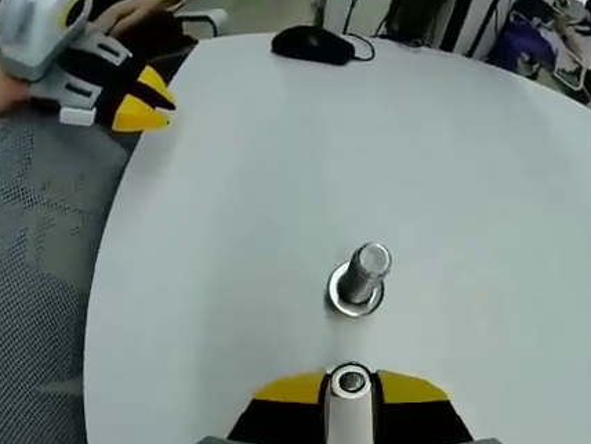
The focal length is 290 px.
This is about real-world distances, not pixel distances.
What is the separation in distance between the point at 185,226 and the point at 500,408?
0.28m

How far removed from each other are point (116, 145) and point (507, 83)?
577 millimetres

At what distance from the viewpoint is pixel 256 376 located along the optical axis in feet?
0.55

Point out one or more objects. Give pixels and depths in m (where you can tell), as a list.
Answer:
- mesh chair (11, 289)
- small round washer (351, 383): 0.114 m
- black computer mouse (311, 44): 0.331 m
- thick metal stud (366, 267): 0.134 m

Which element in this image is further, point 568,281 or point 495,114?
point 495,114

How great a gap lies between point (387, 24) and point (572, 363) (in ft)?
7.06

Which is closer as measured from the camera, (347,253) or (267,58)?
(347,253)

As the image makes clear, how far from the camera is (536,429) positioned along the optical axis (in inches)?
4.96

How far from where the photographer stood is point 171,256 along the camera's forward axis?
0.21m

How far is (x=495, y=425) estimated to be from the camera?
5.37 inches

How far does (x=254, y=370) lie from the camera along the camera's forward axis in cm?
17.1

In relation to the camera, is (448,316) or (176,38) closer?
(448,316)

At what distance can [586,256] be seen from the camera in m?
0.20

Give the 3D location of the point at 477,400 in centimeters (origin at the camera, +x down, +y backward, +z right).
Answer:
(12.8, -14.9, 12.6)

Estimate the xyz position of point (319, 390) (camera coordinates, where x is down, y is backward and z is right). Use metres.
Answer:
(0.056, -0.086, 0.006)

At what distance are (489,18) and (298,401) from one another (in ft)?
6.87

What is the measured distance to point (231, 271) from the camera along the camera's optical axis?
204 millimetres

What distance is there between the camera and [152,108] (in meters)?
0.23
